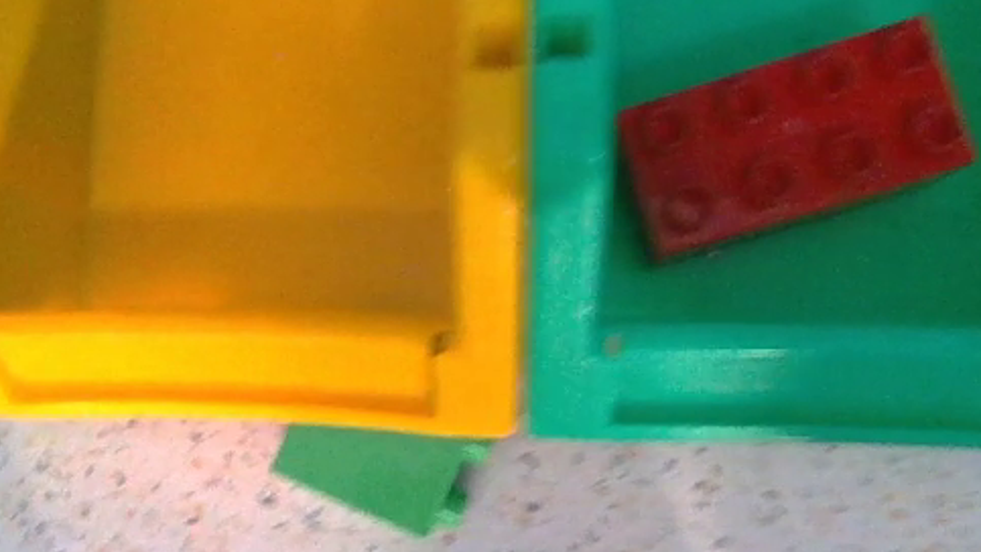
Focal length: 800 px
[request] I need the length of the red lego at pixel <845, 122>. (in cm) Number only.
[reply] 6.4
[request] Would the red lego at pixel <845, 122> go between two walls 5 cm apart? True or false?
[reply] True.
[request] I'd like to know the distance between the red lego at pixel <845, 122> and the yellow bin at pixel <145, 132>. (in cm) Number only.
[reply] 15.9
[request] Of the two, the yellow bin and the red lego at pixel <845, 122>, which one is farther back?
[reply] yellow bin
